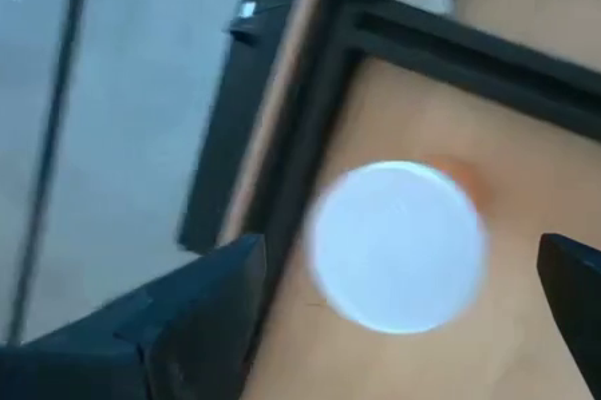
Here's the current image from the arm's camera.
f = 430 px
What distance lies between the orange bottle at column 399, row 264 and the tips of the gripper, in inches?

0.2 inches

